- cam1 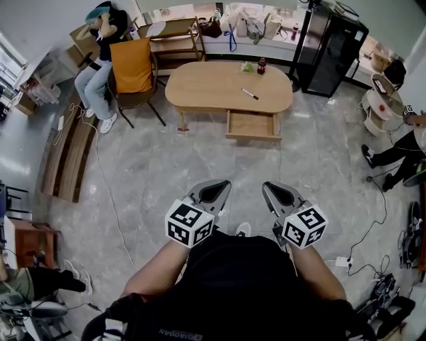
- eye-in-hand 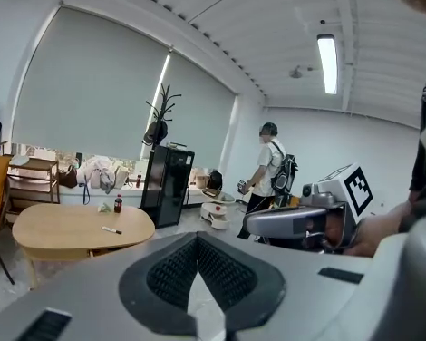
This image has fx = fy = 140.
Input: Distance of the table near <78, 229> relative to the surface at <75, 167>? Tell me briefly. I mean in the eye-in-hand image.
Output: Around 1.01 m.
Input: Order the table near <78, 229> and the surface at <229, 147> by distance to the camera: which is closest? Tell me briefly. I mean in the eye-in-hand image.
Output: The table near <78, 229>, by the look of it.
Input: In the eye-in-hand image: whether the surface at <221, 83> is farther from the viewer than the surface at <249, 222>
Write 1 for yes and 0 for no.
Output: 1
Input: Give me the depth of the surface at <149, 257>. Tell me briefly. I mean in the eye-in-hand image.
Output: Approximately 0.07 m.
